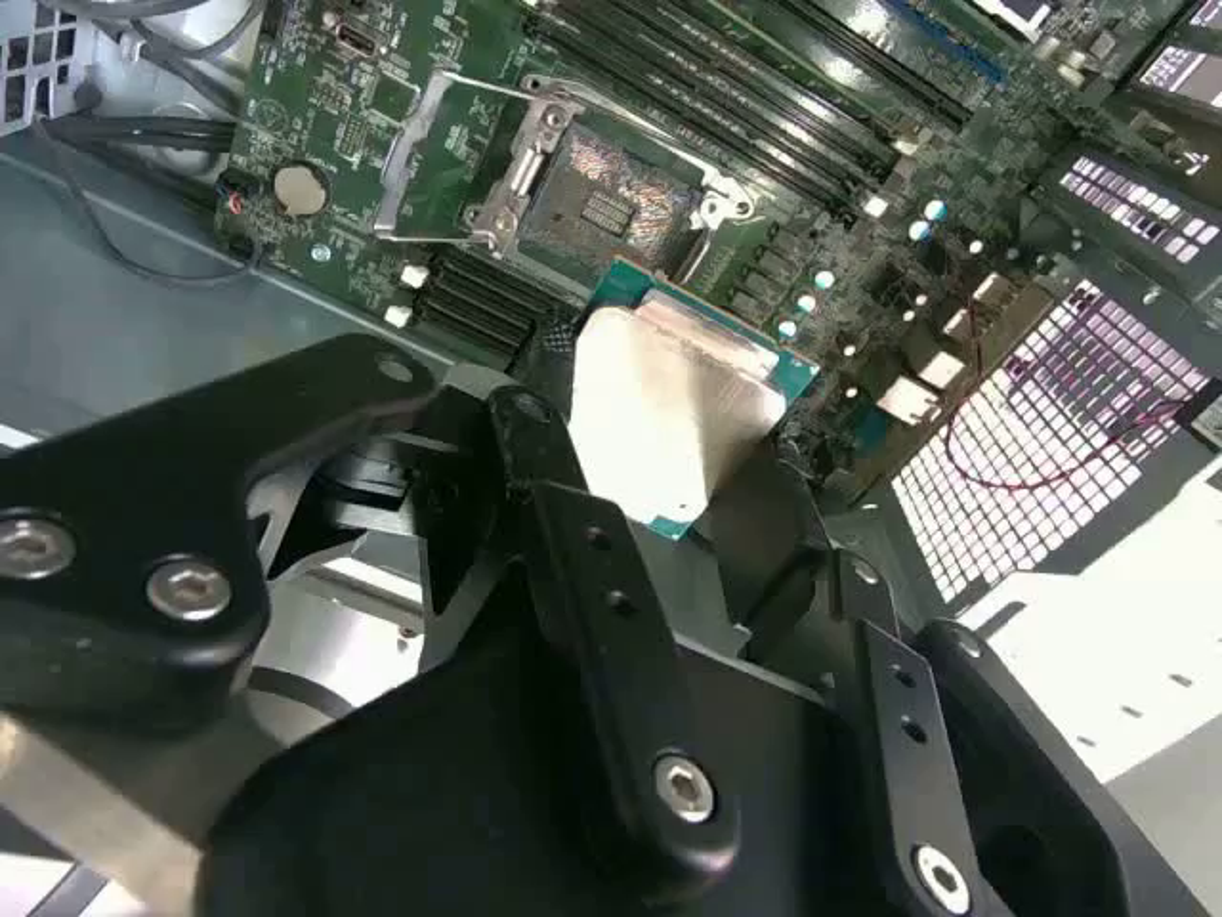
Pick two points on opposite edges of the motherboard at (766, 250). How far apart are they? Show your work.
Actual size ≈ 32.9 cm
Opposite edges: (264, 250), (1074, 250)
Apparent size = 1074 - 264 = 810 px
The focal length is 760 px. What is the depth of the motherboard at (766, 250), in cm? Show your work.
Depth = focal length * actual size / apparent size = 760 * 32.9 / 810 = 30.9 cm
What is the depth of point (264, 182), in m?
0.30
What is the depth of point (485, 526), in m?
0.10
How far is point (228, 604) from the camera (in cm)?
6.2
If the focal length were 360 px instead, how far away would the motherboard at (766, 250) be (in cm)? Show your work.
Depth = focal length * actual size / apparent size = 360 * 32.9 / 810 = 14.6 cm
